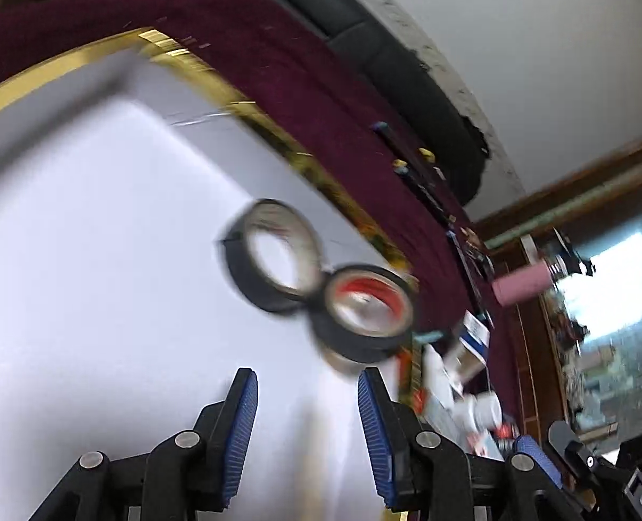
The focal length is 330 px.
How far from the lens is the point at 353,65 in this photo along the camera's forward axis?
1178 millimetres

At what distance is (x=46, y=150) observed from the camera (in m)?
0.09

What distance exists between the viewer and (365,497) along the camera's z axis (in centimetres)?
13.6

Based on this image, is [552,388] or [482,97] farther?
[482,97]

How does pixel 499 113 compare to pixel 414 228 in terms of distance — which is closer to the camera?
pixel 414 228

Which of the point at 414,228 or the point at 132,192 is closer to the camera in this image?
the point at 132,192

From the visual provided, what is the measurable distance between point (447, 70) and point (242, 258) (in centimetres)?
167.4

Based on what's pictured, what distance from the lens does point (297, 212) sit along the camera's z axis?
16.9 centimetres

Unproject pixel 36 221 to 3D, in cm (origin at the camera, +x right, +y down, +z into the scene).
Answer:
(-9.8, -1.7, 8.2)

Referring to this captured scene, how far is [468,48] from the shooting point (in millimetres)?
1230

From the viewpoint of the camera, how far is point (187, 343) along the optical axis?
0.11 m

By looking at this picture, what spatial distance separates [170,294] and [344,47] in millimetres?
1357

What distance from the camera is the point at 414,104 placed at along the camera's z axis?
130.4cm

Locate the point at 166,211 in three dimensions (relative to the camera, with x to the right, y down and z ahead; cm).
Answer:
(-6.5, -2.2, 12.7)

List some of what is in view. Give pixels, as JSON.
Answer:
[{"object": "gold-rimmed box", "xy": [13, 84]}]

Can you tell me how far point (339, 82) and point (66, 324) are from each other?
0.44 m

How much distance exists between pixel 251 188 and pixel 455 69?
1.65 m

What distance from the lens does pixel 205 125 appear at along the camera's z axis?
0.504 ft
